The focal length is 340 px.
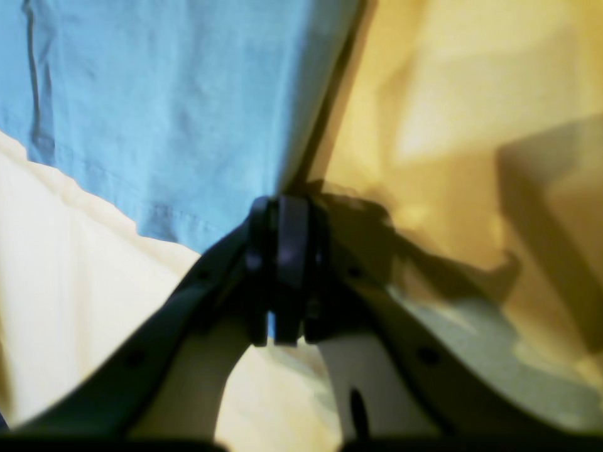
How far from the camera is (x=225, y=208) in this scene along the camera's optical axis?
0.452 ft

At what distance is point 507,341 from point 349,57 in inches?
3.86

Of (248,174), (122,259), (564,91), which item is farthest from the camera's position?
(122,259)

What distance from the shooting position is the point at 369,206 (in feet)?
0.387

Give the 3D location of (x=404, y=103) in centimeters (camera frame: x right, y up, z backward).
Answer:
(3.0, 3.6, -10.2)

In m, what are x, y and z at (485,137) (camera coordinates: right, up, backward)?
(0.048, 0.023, -0.093)

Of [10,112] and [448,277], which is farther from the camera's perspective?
[10,112]

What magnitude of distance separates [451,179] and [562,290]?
0.133 feet

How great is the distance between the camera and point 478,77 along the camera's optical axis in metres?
0.090

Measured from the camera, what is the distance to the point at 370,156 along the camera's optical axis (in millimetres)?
112

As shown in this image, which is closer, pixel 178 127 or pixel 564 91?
pixel 564 91

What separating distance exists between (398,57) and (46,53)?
0.206 m

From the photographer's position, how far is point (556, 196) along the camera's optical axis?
88mm

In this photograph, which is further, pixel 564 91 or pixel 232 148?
pixel 232 148

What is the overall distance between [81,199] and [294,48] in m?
0.178

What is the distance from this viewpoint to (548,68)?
0.082 m

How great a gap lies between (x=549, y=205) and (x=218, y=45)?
0.116 metres

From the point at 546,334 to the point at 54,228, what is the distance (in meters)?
0.290

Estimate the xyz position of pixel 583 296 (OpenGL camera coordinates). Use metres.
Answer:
(0.072, -0.018, -0.091)

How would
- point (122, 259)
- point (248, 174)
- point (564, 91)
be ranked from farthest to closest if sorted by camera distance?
point (122, 259) > point (248, 174) > point (564, 91)

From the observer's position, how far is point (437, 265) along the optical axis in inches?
4.33

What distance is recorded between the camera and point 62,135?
19.5cm

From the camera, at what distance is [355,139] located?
0.373 ft
